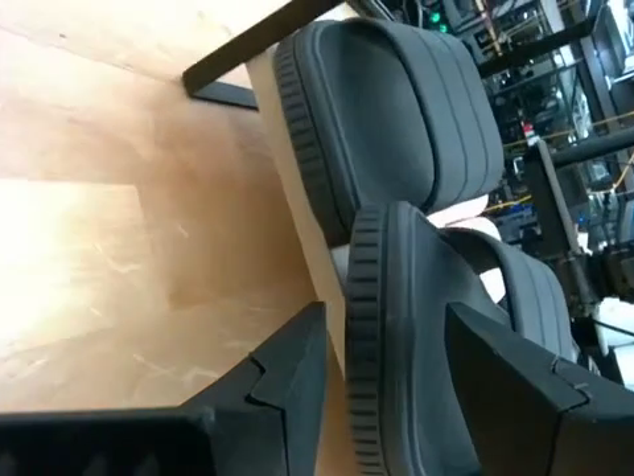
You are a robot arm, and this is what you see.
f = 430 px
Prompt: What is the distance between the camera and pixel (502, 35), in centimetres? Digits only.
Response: 456.3

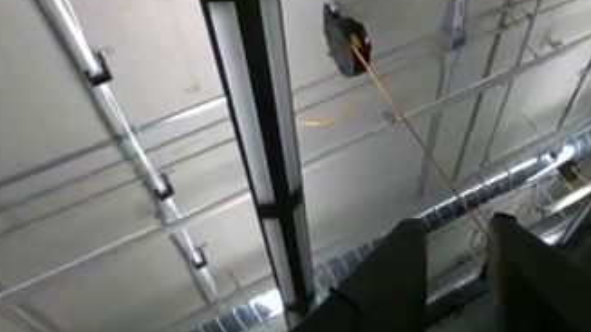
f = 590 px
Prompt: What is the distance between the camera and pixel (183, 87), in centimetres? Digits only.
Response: 263.0

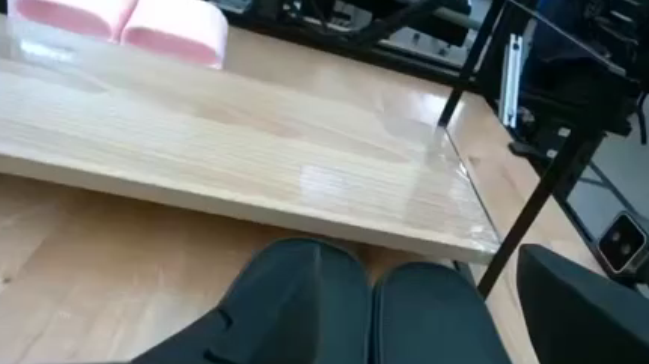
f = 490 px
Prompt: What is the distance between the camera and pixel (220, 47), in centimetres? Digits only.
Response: 53.9

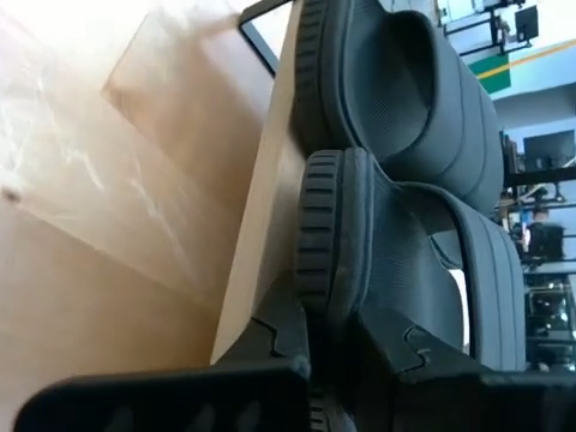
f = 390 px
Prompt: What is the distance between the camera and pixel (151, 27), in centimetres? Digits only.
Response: 15.5

